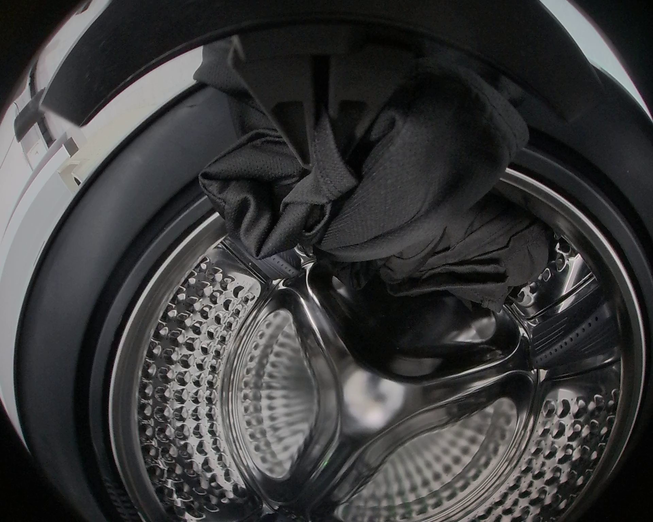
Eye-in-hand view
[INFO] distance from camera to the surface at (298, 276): 333 mm
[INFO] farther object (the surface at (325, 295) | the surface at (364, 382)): The surface at (325, 295)
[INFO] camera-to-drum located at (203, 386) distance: 207 mm
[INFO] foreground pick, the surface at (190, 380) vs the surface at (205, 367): The surface at (190, 380)
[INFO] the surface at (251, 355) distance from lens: 287 mm
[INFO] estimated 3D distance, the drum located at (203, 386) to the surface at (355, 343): 250 mm
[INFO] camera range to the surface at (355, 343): 226 mm
